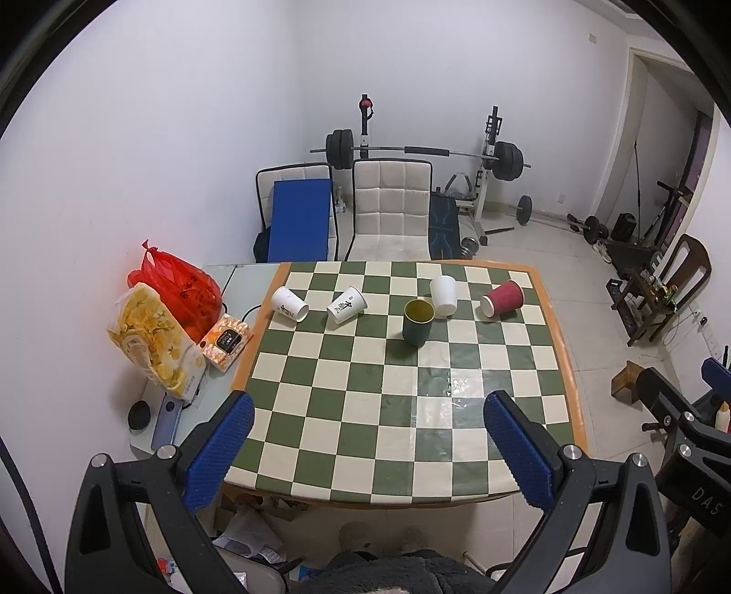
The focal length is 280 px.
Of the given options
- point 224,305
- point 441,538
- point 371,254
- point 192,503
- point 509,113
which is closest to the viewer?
point 192,503

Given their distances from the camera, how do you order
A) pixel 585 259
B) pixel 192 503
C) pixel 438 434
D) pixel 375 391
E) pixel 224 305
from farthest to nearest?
pixel 585 259 → pixel 224 305 → pixel 375 391 → pixel 438 434 → pixel 192 503

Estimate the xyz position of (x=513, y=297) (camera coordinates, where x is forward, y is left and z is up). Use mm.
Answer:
(693, -399, 35)

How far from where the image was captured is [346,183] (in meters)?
2.322

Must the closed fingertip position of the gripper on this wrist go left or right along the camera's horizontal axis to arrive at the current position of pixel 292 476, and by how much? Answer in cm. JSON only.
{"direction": "left", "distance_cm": 15.3}

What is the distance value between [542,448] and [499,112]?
2.577 meters

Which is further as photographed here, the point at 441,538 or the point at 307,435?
the point at 441,538

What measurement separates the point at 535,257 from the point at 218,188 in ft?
7.644

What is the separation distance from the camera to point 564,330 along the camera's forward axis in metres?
1.566

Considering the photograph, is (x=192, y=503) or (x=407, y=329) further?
(x=407, y=329)

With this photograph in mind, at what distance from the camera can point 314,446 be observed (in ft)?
1.752

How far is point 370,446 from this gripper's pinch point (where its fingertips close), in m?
0.473

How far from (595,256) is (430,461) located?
286.0 centimetres

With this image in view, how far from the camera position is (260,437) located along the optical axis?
1.778ft

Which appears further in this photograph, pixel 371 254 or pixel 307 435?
pixel 371 254

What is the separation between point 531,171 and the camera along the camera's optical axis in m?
2.104

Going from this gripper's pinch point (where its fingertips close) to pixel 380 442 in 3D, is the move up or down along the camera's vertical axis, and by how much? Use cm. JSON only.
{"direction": "down", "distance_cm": 24.1}

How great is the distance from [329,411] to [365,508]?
0.786 feet

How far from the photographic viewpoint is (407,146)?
185.4 cm

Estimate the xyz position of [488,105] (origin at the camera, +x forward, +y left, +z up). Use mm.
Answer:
(1686, -987, 1679)

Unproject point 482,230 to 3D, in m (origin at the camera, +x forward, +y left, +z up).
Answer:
(2.211, -0.987, 0.683)

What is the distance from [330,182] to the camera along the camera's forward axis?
4.130ft

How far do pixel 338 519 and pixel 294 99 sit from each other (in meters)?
2.500

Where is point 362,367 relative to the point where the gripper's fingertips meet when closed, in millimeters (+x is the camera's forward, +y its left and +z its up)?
(526, 13, -100)

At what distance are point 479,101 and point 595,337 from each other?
79.73 inches

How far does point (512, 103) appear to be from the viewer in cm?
162.6

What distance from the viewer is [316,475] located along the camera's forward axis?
19.33 inches
